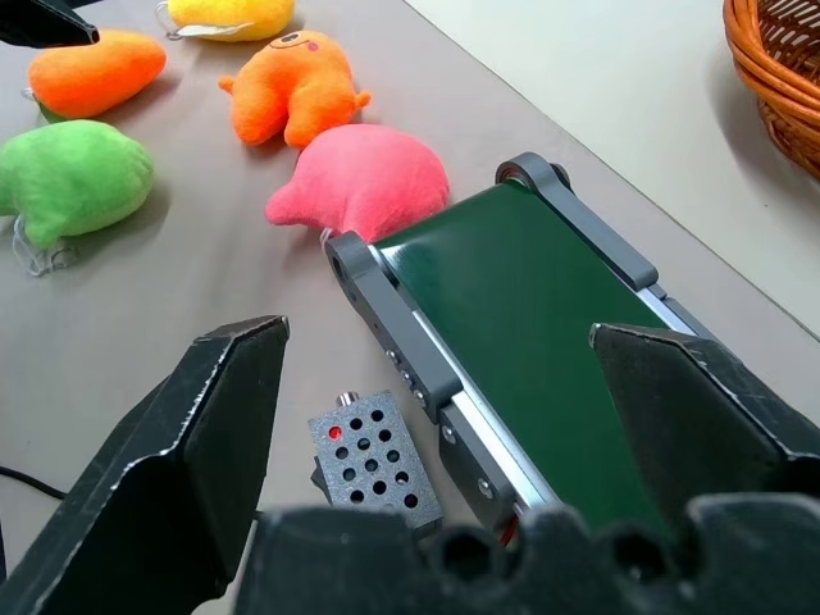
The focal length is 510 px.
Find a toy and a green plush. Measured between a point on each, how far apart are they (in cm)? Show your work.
Toy: at (95, 72), depth ≈ 36.6 cm
Green plush: at (72, 173), depth ≈ 28.8 cm
Offset across the image ≈ 10.0 cm
Depth offset = 36.6 − 28.8 = 7.8 cm
Straight-line distance = √(offset across the image² + depth offset²) = √(10.0² + 7.8²) = 12.7 cm
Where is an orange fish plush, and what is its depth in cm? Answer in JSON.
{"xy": [295, 90], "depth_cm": 34.6}
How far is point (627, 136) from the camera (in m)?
0.355
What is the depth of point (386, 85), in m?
0.400
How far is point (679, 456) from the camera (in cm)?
7.5
